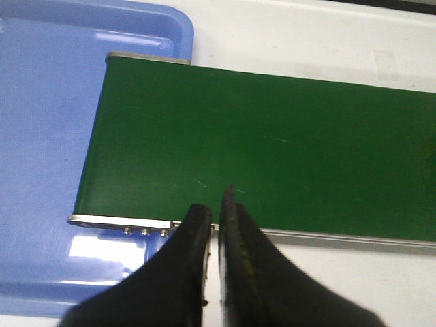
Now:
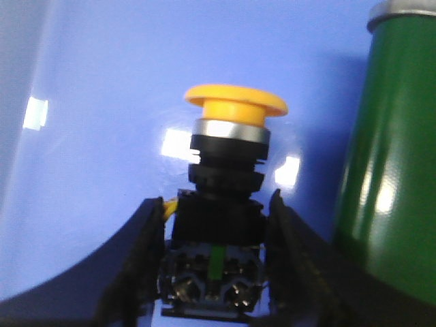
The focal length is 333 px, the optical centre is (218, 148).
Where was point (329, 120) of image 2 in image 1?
hidden
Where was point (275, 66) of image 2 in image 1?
[92, 95]
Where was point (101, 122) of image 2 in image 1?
out of view
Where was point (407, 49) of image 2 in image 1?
[116, 67]
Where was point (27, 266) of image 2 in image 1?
out of view
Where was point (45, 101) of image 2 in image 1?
out of view
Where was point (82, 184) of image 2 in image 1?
out of view
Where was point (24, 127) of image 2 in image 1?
out of view
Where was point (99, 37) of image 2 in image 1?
out of view
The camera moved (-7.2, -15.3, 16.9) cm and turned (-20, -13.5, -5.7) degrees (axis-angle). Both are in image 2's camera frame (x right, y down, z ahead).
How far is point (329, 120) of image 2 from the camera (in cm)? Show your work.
In image 1: hidden, so can't triangulate
Depth ≈ 17.6 cm
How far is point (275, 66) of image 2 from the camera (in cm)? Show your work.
In image 1: (92, 95)
Lens distortion: small
Without the rotation = (92, 95) rotated by (20, 13.5, 5.7) degrees = (178, -39)
Parallax in y = -39 − 66 = -105 px
Pixels from centre = -39 − 148 = -187 px
Depth = (focal length × move down − pixels from centre × move ahead) / parallax = (333 × (-15.3) − (-187) × 16.9) / (-105) = (-5094.9 − (-3160.3)) / (-105) = -1934.6 / (-105) = 18.4 cm
